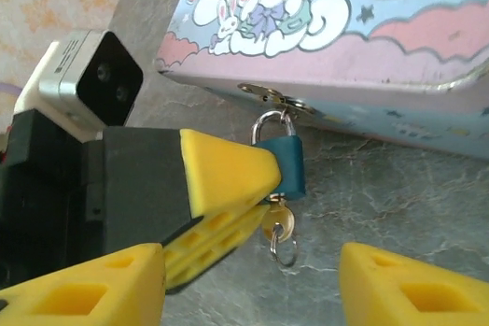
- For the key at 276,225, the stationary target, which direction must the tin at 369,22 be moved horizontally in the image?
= left
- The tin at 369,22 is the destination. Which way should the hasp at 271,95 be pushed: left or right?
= right
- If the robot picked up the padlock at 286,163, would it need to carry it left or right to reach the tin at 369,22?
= right
